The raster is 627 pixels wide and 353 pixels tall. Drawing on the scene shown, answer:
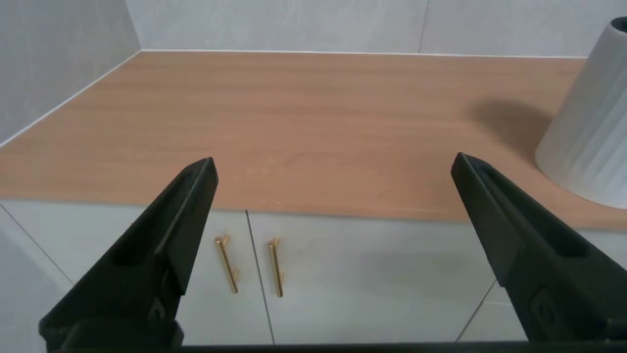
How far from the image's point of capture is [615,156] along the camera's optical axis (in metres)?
0.390

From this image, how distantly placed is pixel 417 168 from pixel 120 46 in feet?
2.644

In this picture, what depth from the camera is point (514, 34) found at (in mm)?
841

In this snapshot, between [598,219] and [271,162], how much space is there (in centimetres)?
45.2

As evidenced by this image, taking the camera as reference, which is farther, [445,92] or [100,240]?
[445,92]

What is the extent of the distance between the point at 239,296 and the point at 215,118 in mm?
357

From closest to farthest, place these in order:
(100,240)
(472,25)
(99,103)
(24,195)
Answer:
(24,195)
(100,240)
(99,103)
(472,25)

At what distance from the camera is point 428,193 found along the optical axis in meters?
0.438

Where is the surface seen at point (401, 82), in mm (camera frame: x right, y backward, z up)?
(204, -745, 233)

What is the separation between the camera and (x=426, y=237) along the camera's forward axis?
1.534 ft

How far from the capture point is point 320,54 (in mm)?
895

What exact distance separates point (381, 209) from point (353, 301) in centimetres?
28.5

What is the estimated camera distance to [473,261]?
50.3 centimetres

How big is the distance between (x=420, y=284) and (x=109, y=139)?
0.601m

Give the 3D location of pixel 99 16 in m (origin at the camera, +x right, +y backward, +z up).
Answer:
(-0.506, -0.737, 0.391)

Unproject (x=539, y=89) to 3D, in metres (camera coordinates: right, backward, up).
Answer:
(0.514, -0.719, 0.211)

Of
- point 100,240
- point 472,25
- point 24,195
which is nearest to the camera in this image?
point 24,195

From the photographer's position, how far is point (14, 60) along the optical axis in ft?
1.822

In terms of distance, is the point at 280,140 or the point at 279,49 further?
the point at 279,49

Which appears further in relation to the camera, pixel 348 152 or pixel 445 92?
pixel 445 92

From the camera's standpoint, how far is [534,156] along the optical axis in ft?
1.656

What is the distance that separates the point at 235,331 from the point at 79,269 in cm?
37.3

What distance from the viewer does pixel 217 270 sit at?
1.903ft
